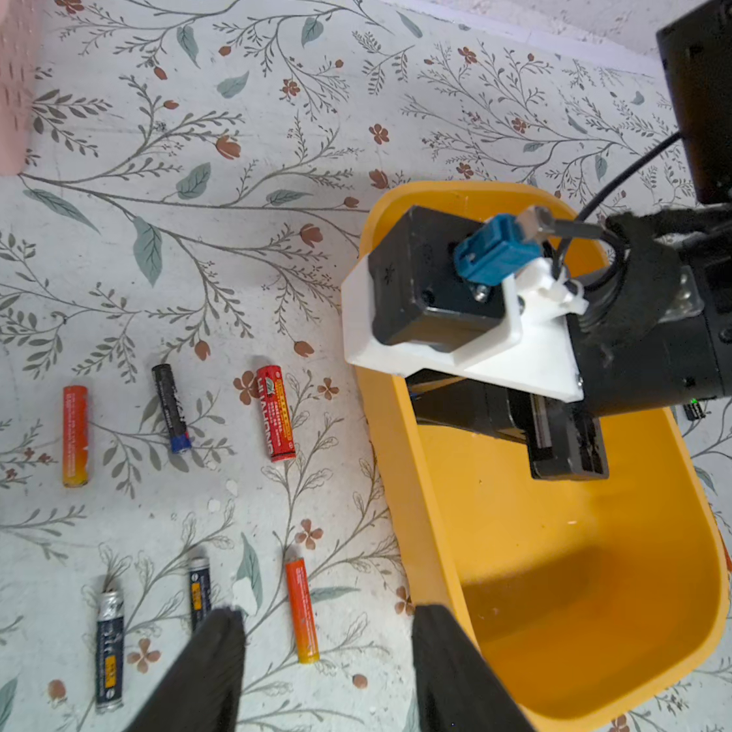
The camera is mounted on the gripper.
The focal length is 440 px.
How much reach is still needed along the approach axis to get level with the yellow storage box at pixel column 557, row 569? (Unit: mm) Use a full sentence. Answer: The fingertips would draw even with the yellow storage box at pixel column 557, row 569 after a forward move of 125 mm.
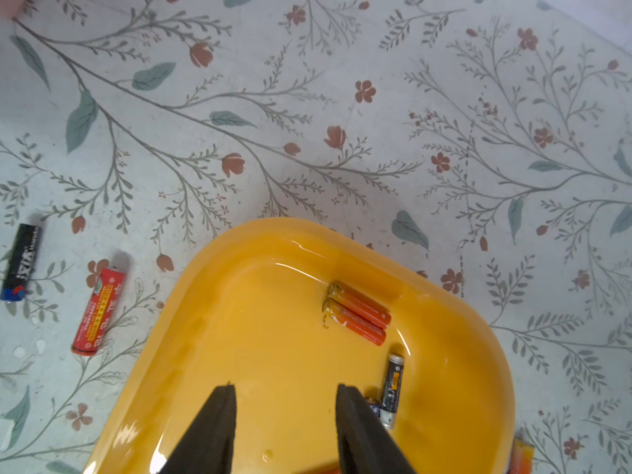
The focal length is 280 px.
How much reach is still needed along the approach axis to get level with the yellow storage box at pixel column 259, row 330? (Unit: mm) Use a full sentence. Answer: The fingertips would draw even with the yellow storage box at pixel column 259, row 330 after a forward move of 77 mm.
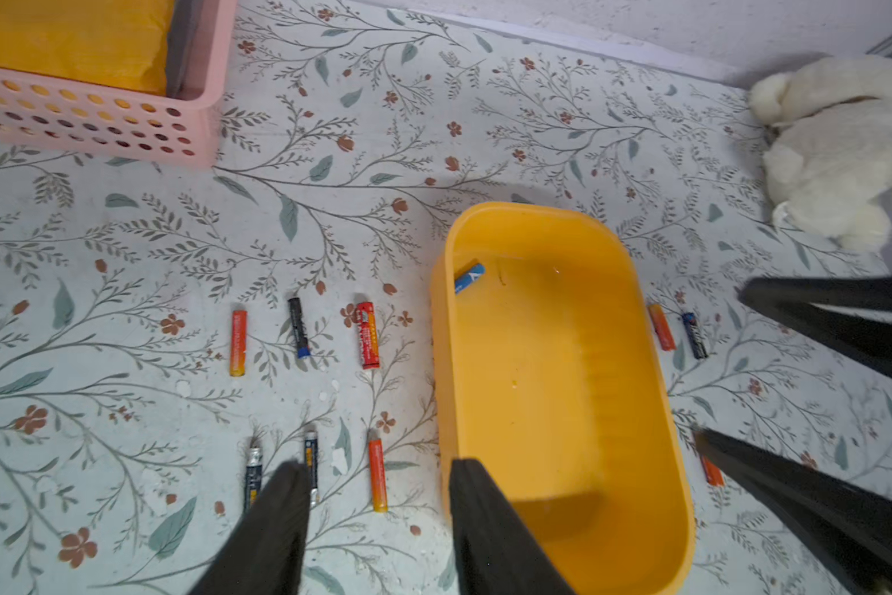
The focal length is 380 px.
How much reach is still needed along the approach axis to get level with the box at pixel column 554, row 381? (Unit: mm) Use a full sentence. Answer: The fingertips would draw even with the box at pixel column 554, row 381 after a forward move of 184 mm.
